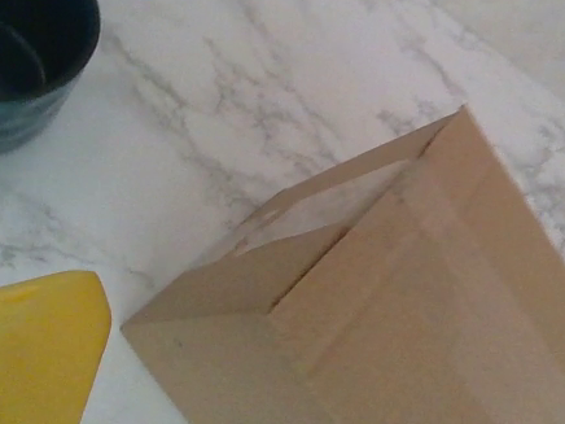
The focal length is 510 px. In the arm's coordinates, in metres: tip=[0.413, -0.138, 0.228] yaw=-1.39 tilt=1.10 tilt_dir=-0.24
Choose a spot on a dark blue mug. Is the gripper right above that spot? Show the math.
Dark blue mug: at (1, 30)
Spot straight below the gripper: (85, 344)
Error right in the picture ~ -0.077 m
Error up in the picture ~ 0.148 m
Picture right, in the arm's axes = (cos(yaw), sin(yaw)) = (cos(-1.39), sin(-1.39)) = (0.180, -0.984)
Picture up, in the arm's axes = (-sin(yaw), cos(yaw)) = (0.984, 0.180)
Move = error right * picture right + error up * picture up = -0.077 * (0.180, -0.984) + 0.148 * (0.984, 0.180) = (0.132, 0.102) m
Goal = tip + move = (0.413, -0.138) + (0.132, 0.102) = (0.545, -0.036) m
Distance to move = sqrt(0.132**2 + 0.102**2) = 0.167 m
Lined up (within 0.02 m)? 0.167 >= 0.02, so no
